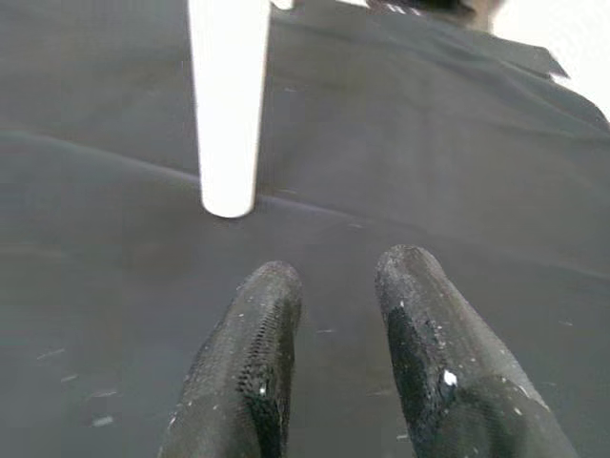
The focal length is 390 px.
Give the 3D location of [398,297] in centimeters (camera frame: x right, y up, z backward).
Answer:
(1.9, -1.4, -7.7)

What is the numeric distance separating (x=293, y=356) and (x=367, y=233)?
18.0 centimetres

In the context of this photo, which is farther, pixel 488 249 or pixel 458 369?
pixel 488 249

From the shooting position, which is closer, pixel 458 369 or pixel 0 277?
pixel 458 369

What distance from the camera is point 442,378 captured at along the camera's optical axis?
61 mm

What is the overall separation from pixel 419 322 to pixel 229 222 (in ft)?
0.585

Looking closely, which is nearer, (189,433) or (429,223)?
(189,433)

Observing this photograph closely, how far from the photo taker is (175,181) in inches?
9.77

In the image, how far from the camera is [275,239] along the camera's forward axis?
0.763ft

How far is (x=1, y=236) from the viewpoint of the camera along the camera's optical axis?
196mm

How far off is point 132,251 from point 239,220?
0.205 feet

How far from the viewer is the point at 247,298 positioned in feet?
0.251

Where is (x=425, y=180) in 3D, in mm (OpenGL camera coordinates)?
(95, 35, -306)

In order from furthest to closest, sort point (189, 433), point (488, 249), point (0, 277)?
point (488, 249)
point (0, 277)
point (189, 433)

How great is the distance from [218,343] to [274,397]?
13 mm

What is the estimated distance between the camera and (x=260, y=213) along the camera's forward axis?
0.245 metres

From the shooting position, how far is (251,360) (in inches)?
2.49

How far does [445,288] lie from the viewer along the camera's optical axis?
0.073m

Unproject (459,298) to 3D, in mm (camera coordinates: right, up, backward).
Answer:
(29, -14, -71)

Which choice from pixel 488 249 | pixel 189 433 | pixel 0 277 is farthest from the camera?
pixel 488 249

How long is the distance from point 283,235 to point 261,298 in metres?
0.160

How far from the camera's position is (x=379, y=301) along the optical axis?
3.64 inches
